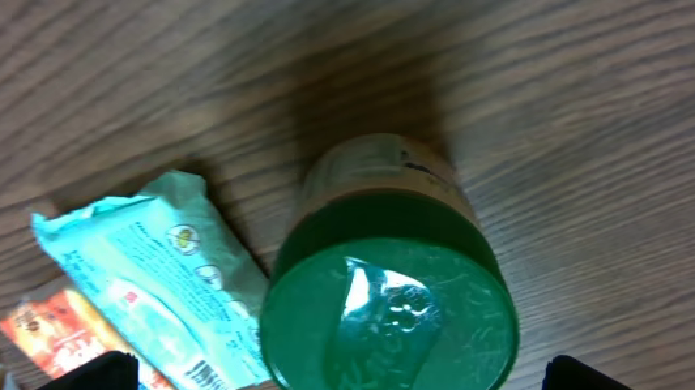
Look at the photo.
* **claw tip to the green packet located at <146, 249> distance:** 0.103 meters
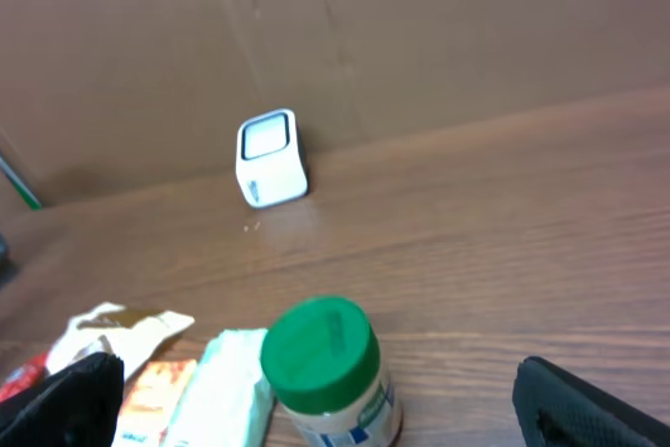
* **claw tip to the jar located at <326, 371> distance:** 0.123 meters
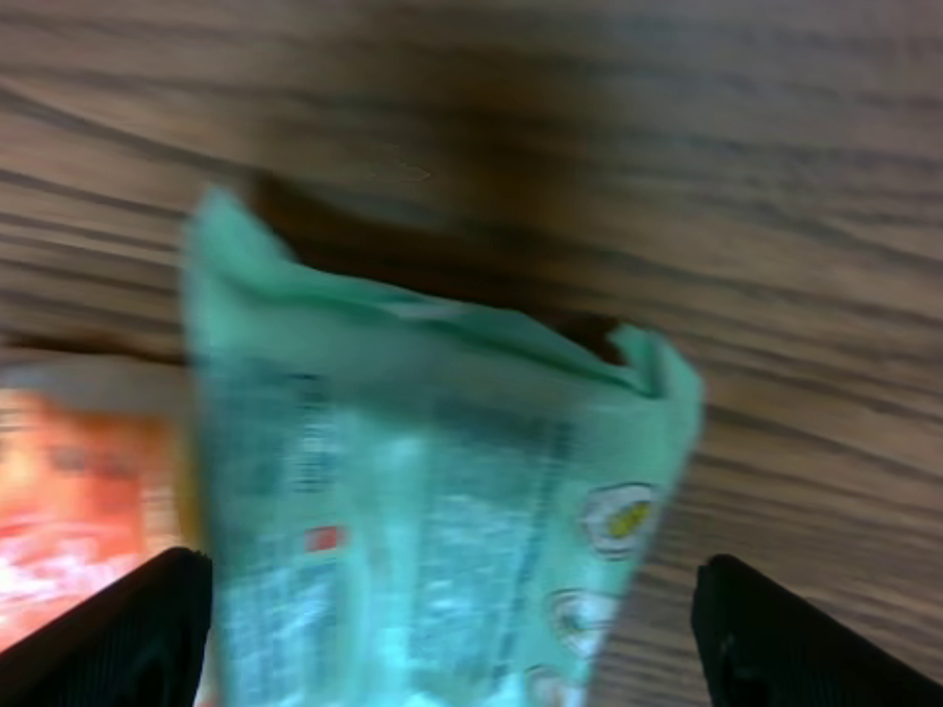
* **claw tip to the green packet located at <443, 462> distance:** 0.018 meters
